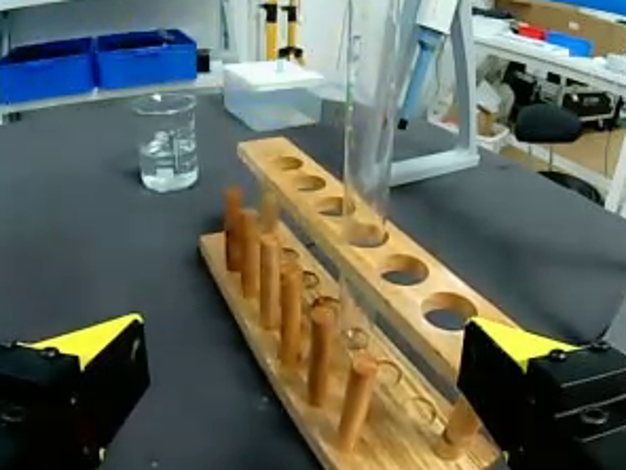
[INFO] lens-to-pixel (66, 308) distance: 10.6 inches
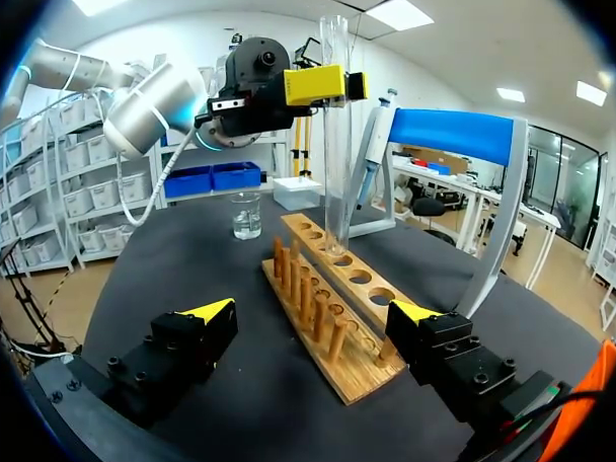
[INFO] lens-to-tube at (337, 122) distance: 5.3 inches
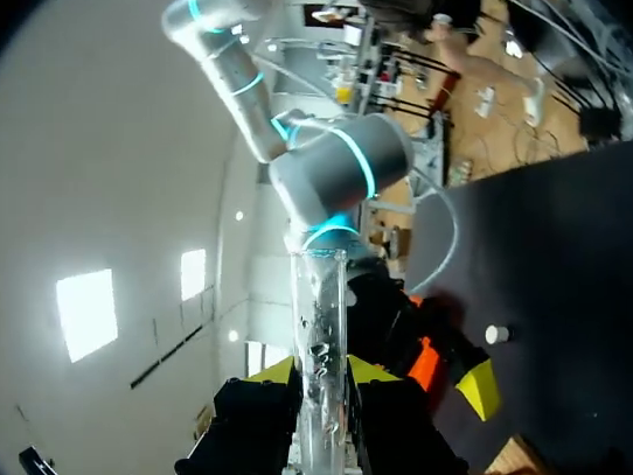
[INFO] lens-to-pixel (200, 255) distance: 124.4 inches
